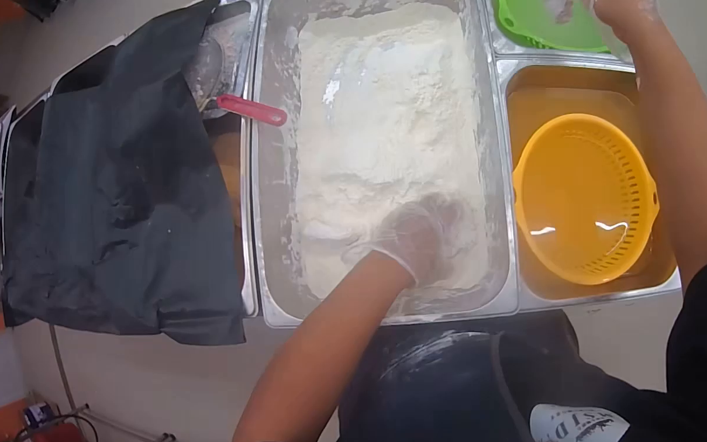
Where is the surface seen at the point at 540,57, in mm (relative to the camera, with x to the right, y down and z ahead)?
(234, -221, 394)

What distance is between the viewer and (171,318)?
1.597 feet

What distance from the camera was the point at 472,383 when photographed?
0.853 ft

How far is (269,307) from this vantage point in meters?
0.45

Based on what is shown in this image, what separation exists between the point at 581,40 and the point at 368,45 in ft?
1.16

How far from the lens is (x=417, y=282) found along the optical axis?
1.334 ft

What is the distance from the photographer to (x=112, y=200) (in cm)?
51.1

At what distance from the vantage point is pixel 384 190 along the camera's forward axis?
1.734 ft

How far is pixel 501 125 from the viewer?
0.40 m

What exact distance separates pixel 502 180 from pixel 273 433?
36.6 cm

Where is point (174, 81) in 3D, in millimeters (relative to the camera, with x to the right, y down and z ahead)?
(-259, -189, 434)

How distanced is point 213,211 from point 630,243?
0.60 metres

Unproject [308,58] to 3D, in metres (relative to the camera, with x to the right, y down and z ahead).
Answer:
(-0.089, -0.282, 0.591)

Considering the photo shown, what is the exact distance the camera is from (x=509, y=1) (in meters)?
0.43

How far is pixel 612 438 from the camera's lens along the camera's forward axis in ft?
0.50

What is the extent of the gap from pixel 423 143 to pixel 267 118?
0.24m
